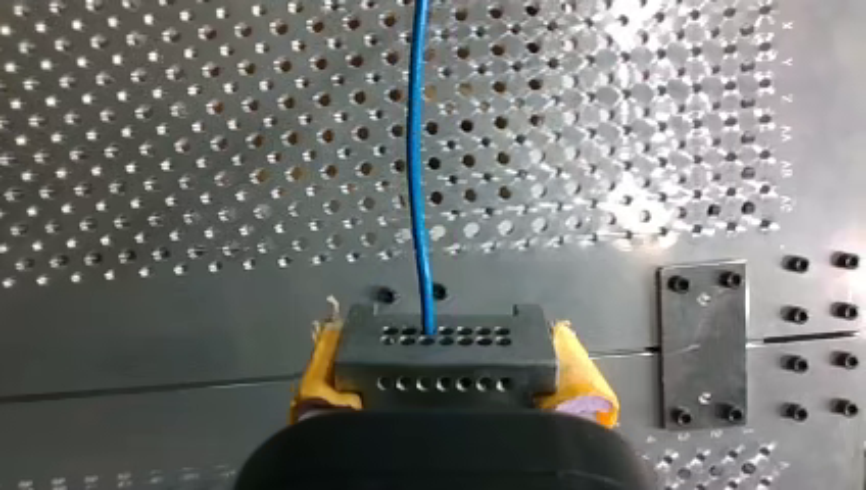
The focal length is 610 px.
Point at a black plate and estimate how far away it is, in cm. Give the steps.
Position in the image: (703, 341)
Edge pixels: (702, 264), (702, 427)
Apparent size = 427 - 264 = 163 px
Physical size: about 9.8 cm
Distance = focal length * physical size / apparent size = 610 * 9.8 / 163 = 36.7 cm
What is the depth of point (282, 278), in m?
0.36
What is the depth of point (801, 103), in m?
0.35
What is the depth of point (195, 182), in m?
0.35
